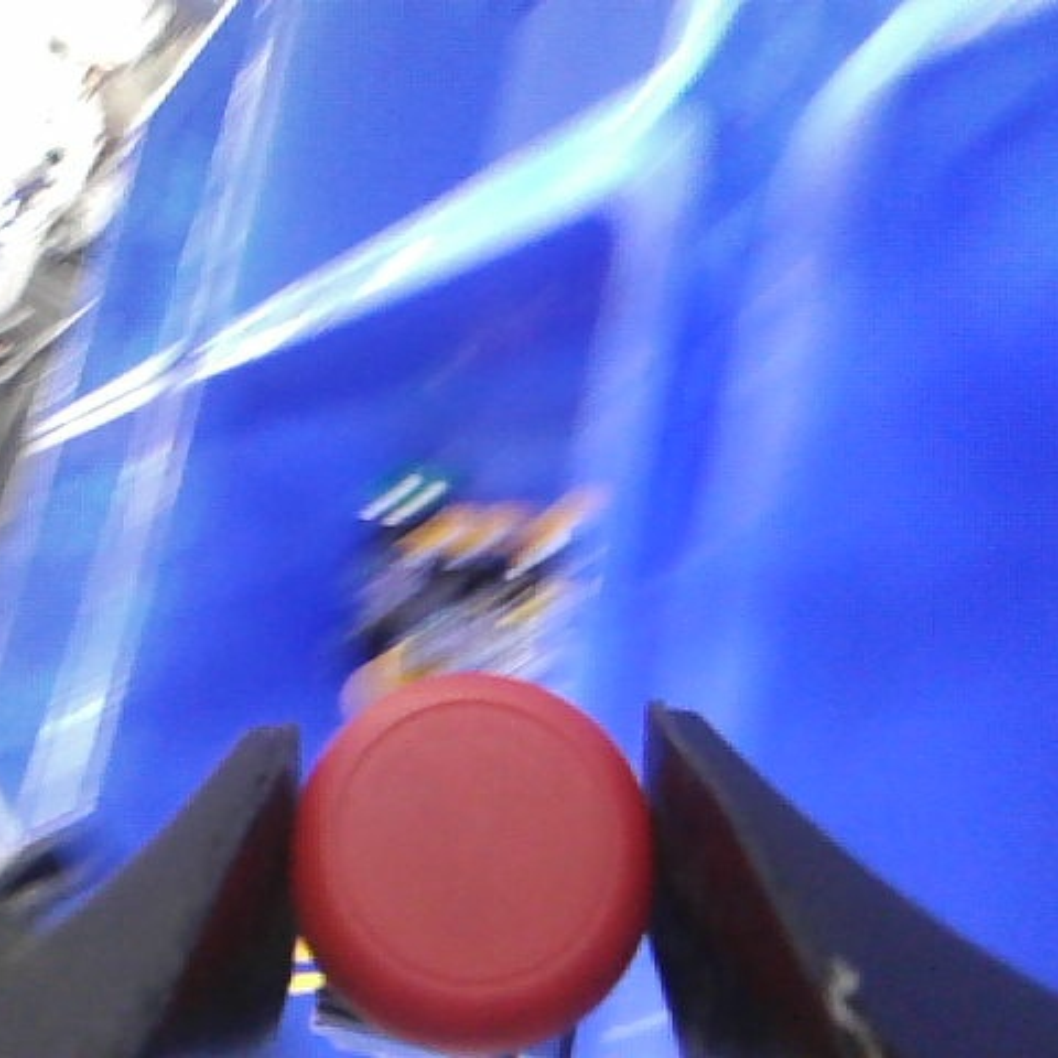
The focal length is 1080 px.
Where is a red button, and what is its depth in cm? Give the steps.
Location: (470, 865)
Opposite edges: (296, 864), (651, 864)
Size in the image = 651 − 296 = 355 px
Physical size ≈ 3.5 cm
Depth = focal length × physical size ÷ size in the image = 1080 × 3.5 ÷ 355 = 10.6 cm
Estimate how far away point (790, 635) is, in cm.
20.5
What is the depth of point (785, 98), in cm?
28.8
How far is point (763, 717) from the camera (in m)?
0.201
